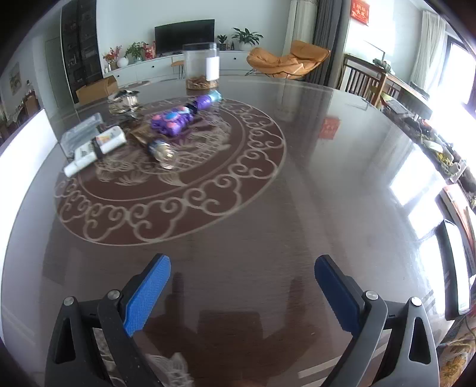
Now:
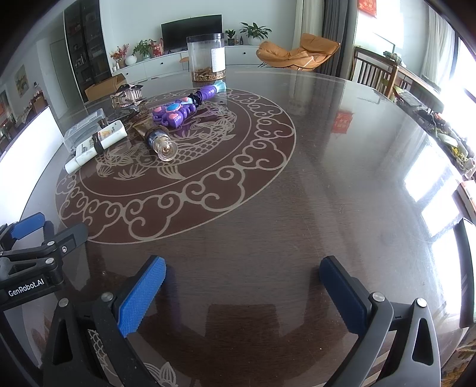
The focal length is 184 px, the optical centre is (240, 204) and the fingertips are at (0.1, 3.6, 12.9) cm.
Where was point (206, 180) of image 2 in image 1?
[205, 187]
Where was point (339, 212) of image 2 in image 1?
[324, 216]
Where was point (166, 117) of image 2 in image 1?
[164, 126]
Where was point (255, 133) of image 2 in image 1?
[248, 144]
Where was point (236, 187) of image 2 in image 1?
[232, 194]
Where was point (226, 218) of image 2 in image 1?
[225, 221]
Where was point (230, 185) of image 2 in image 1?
[227, 192]
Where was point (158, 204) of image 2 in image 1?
[161, 208]
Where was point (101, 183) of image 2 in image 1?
[102, 187]
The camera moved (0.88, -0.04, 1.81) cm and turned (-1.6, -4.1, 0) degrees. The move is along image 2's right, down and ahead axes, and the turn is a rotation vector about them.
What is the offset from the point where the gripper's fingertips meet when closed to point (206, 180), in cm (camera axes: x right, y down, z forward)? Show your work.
In image 1: (205, 187)
Lens distortion: small
Without the rotation = (205, 187) rotated by (1.6, 4.1, 0) degrees = (218, 182)
Parallax in x = 218 − 206 = 12 px
Pixels from centre = 218 − 240 = -22 px
Depth = (focal length × move right − pixels from centre × move ahead) / parallax = (184 × 0.88 − (-22) × 1.81) / 12 = (161.92 − (-39.82)) / 12 = 201.74 / 12 = 16.8 cm
Right of the camera = (x − centre x) × depth / focal length = (206 − 240) × 16.8 / 184 = -3.1 cm
Down from the camera = (y − centre y) × depth / focal length = (180 − 204) × 16.8 / 184 = -2.2 cm
From the fingertips = (right, down, depth) − fingertips = (-3.1, -2.2, 16.8) − (0.1, 3.6, 12.9) = (-3.2, -5.8, 3.9) cm
Between the fingers? no
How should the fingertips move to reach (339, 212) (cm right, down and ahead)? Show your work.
In image 1: (324, 216)
Lens distortion: too large to triangulate
Depth by eye ≈ 14.0 cm
Right of the camera ≈ 8.3 cm
Down from the camera ≈ 0.7 cm
From the fingertips = (right, down, depth) − fingertips = (8.3, 0.7, 14.0) − (0.1, 3.6, 12.9) = (8.2, -2.9, 1.1) cm
Between the fingers? no
